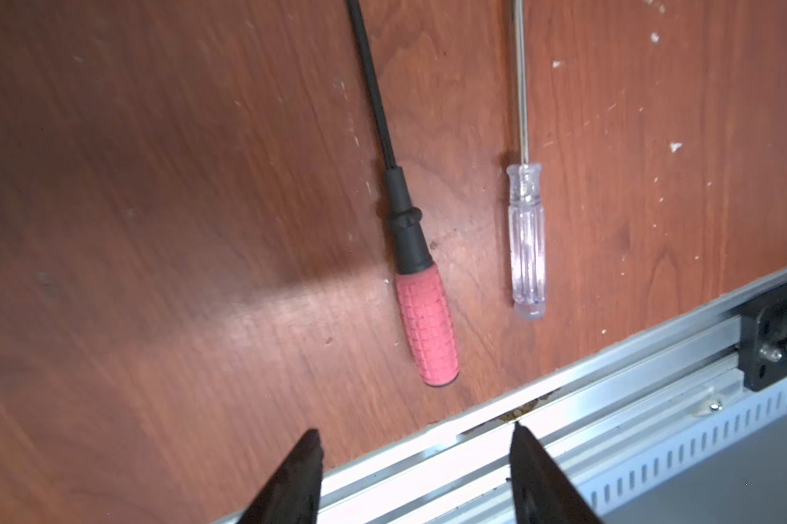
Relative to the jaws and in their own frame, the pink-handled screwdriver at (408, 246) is 1 cm left, 2 cm up and 7 cm forward.
